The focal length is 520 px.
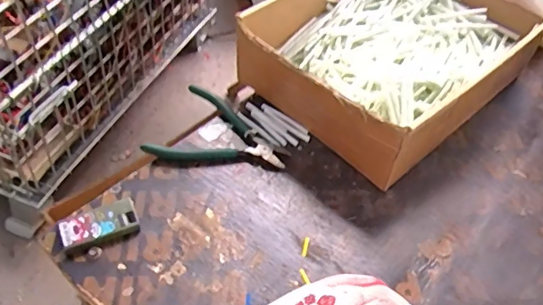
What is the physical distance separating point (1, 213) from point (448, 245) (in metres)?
0.971

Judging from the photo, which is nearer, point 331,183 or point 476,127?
point 331,183

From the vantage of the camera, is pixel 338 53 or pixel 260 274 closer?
pixel 260 274

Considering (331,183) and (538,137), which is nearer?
(331,183)

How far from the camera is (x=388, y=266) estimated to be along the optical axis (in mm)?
481

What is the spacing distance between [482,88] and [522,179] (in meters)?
0.109

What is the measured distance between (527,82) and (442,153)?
0.204 meters

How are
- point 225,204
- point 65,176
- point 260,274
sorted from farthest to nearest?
point 65,176, point 225,204, point 260,274

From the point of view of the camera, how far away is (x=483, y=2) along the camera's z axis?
67.1 cm

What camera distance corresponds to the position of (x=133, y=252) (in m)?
0.472

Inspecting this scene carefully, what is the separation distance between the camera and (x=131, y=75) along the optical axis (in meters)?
1.224

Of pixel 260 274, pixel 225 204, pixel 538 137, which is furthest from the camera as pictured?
pixel 538 137

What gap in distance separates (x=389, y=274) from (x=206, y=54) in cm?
116.5

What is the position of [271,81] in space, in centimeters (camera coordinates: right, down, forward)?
(0.1, -8.1, 58.3)

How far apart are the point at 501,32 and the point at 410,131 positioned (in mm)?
281

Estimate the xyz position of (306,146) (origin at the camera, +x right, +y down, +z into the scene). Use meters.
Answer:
(0.039, -0.007, 0.570)

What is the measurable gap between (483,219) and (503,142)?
0.123 meters

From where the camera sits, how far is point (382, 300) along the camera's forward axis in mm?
353

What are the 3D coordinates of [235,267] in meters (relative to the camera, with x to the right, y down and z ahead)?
(-0.032, 0.102, 0.470)

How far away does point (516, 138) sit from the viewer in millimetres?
606

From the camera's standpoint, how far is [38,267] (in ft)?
3.619

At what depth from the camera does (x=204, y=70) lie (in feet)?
4.959

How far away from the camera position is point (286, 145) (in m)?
0.564
